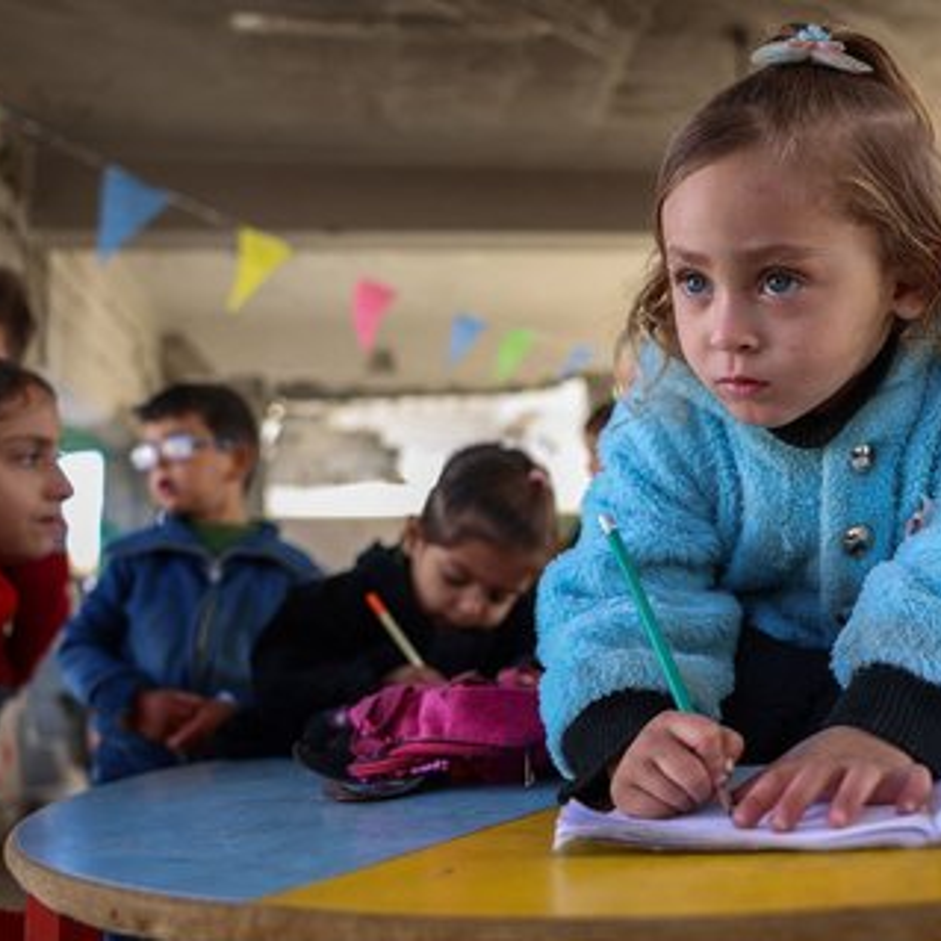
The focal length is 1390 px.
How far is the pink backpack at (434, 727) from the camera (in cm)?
100.0
